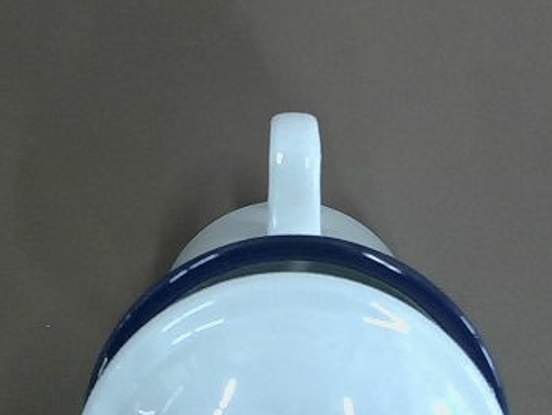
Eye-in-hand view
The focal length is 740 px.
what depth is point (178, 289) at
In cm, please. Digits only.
18.5
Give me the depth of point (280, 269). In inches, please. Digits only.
7.2
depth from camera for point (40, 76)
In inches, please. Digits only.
10.8
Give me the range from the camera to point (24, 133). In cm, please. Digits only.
27.7
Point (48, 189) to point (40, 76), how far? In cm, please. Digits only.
4.3
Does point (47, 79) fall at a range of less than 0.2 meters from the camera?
nope
